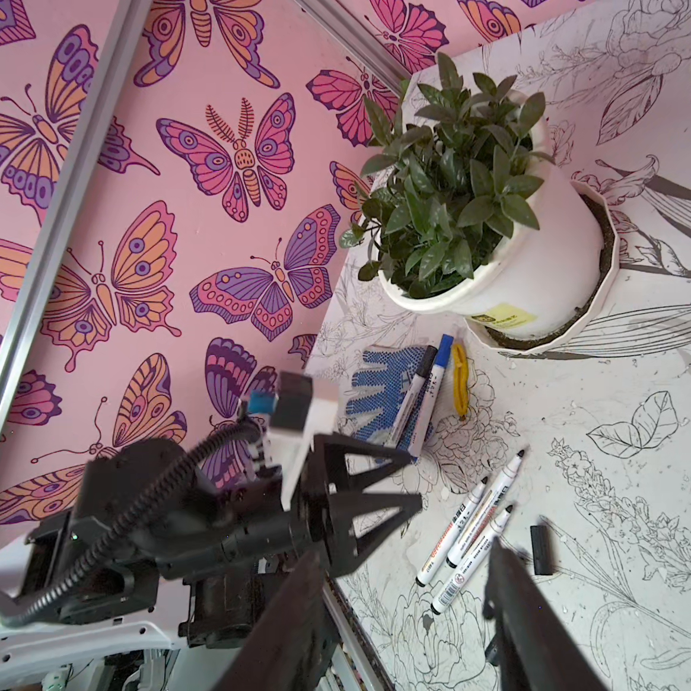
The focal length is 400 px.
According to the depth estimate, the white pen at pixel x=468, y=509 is fifteen inches from the camera.
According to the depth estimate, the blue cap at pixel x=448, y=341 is eighteen inches from the camera.
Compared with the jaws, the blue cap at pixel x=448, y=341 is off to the right.
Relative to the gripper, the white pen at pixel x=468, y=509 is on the right.
